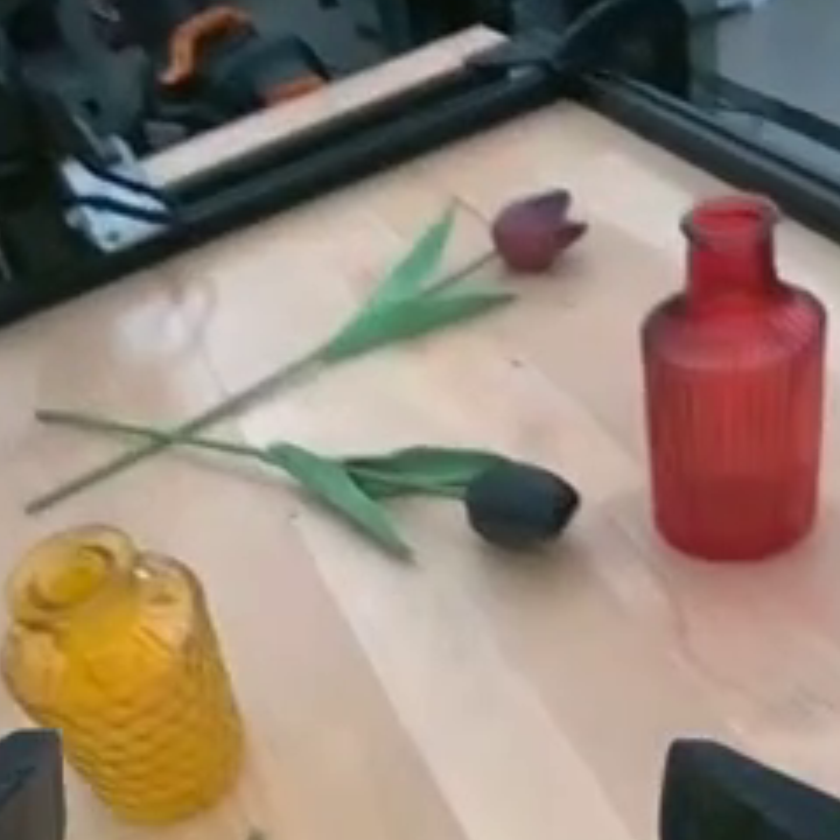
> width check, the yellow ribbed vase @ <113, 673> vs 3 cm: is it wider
yes
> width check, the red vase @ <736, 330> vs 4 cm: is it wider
yes
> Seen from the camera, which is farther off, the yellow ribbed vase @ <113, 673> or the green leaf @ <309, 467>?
the green leaf
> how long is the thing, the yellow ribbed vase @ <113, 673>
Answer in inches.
approx. 4.2 in
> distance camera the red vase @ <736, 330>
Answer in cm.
approx. 36.7 cm
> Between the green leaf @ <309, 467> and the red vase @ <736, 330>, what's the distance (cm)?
approx. 20.6 cm
